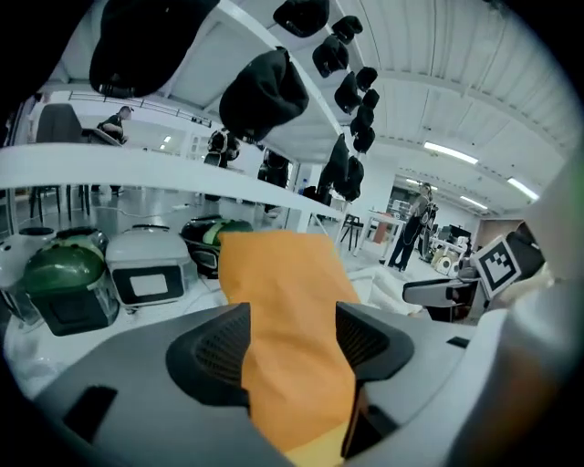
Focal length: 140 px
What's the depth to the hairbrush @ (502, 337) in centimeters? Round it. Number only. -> Can't see any hairbrush.
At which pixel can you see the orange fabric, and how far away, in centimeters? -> (283, 300), 24 cm
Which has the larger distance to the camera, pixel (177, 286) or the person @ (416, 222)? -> person @ (416, 222)
